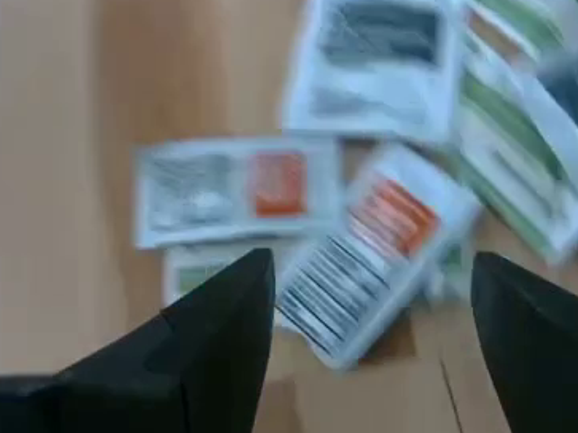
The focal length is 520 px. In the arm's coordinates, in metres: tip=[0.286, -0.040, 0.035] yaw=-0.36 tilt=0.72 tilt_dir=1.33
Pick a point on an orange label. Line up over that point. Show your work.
Orange label: pixel (394, 223)
Going straight down, the gripper lands at: (387, 302)
Error right in the image ≈ 0.002 m
Error up in the image ≈ 0.022 m
Image right, in the arm's axes = (cos(yaw), sin(yaw)) = (cos(-0.36), sin(-0.36)) = (0.936, -0.352)
Image up, in the arm's axes = (-sin(yaw), cos(yaw)) = (0.352, 0.936)
Move = error right × image right + error up × image up = 0.002 × (0.936, -0.352) + 0.022 × (0.352, 0.936) = (0.010, 0.020) m
Goal = tip + move = (0.286, -0.040) + (0.010, 0.020) = (0.296, -0.020) m
Length of the move = √(0.010² + 0.020²) = 0.022 m
Lined up before moving (within 0.02 m)? 0.022 ≥ 0.02, so no
